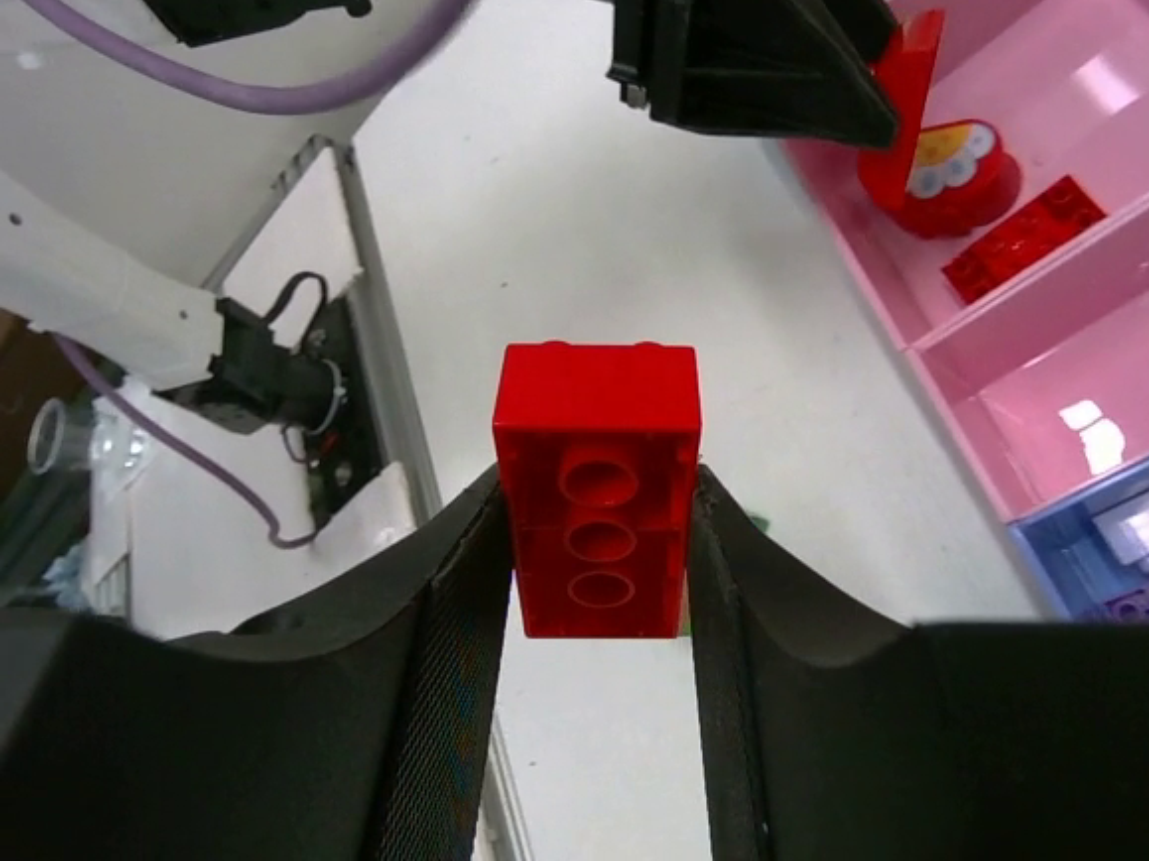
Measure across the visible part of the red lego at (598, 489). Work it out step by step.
Physical size ~ 3.0 cm
Opposite edges: (505, 488), (694, 491)
Size in pixels = sqrt((694 - 505)**2 + (491 - 488)**2) = 189 px
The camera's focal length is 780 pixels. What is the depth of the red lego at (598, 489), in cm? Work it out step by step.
Depth = focal length * physical size / size in pixels = 780 * 3.0 / 189 = 12.4 cm
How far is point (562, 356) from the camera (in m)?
0.13
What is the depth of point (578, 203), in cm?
54.9
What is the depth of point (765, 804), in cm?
6.7
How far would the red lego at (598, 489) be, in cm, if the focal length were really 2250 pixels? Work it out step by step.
Depth = focal length * physical size / size in pixels = 2250 * 3.0 / 189 = 35.7 cm
